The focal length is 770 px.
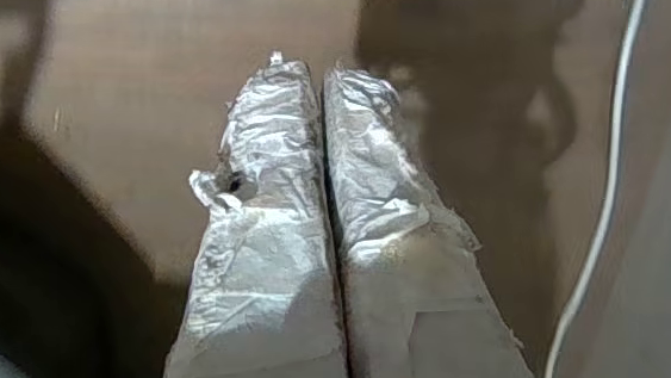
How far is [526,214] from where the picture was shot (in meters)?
0.703

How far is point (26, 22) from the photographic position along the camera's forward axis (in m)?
0.589

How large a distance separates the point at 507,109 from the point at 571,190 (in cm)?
9.9

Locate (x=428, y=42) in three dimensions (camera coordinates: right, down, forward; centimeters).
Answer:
(7.3, -11.8, 62.3)

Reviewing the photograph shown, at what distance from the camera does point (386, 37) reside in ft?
2.029

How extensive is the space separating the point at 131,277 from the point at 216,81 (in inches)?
8.28

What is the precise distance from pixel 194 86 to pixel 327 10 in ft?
0.411

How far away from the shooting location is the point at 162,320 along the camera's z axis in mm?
731

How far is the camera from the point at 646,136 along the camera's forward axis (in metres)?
0.675

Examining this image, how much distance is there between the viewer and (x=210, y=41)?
0.609 m

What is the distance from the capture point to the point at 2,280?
50.5cm

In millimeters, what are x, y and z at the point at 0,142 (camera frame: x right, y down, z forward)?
(-288, -39, 634)

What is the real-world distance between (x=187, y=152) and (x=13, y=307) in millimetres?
208

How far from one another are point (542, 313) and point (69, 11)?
50.8cm

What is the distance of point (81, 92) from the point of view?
2.034ft

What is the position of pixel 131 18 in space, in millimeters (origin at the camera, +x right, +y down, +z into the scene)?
(-163, -136, 595)

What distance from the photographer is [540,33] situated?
0.627m
